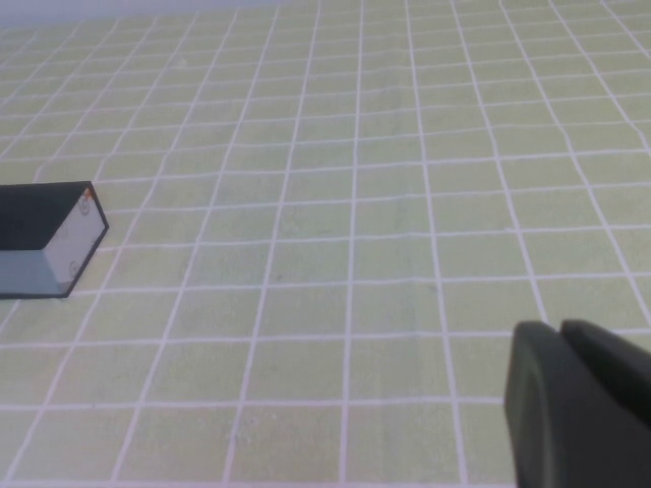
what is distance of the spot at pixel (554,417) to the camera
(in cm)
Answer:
It's about 8.2 centimetres away.
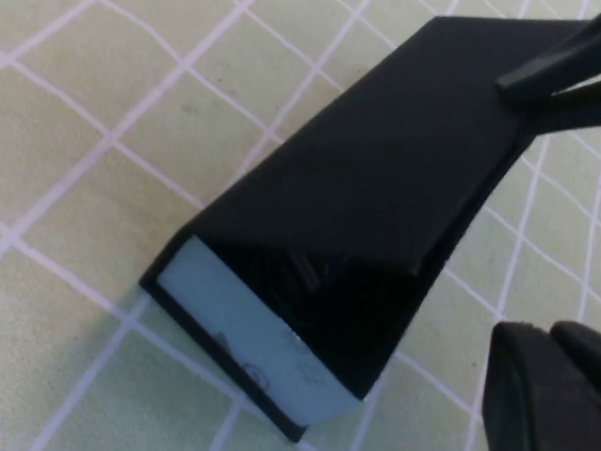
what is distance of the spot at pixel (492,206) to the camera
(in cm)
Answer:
It's about 29.7 centimetres away.
